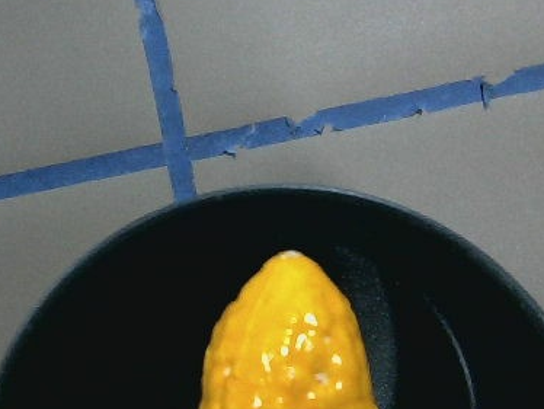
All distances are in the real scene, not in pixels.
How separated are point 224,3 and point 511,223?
5.79 inches

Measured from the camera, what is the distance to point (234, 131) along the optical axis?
0.913 ft

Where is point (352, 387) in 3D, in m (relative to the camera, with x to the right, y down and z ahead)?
(0.022, 0.050, 0.186)

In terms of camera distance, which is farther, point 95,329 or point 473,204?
point 473,204

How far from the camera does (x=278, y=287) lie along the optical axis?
0.19 m

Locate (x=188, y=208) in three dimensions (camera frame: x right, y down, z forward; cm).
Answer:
(-2.4, 0.1, 19.3)

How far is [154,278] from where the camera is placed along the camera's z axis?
10.42 inches

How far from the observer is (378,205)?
0.630 ft

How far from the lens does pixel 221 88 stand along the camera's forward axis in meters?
0.28

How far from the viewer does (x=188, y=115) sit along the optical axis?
10.97 inches

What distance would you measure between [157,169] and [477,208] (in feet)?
0.43

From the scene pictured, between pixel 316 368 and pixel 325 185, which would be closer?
pixel 316 368

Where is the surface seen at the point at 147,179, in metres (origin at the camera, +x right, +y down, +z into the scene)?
(-0.052, -0.010, 0.277)

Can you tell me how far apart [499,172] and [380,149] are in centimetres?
4.8

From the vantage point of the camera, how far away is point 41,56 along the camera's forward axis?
0.28 metres

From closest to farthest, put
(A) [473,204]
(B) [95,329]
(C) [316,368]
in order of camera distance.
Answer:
(C) [316,368] < (B) [95,329] < (A) [473,204]

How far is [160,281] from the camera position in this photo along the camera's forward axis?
26.7cm

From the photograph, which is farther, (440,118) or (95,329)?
(440,118)

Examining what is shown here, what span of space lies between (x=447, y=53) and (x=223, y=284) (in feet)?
0.43

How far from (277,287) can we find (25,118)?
0.15 meters

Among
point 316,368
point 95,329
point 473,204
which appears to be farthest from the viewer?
point 473,204

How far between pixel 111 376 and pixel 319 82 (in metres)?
0.15

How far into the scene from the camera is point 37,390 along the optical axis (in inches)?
8.77
